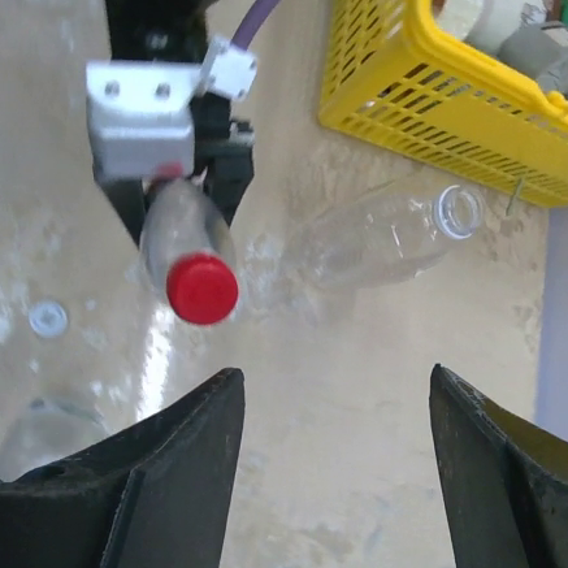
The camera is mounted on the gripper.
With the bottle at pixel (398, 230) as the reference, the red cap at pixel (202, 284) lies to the left in the picture.
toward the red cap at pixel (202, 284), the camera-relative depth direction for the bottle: closer
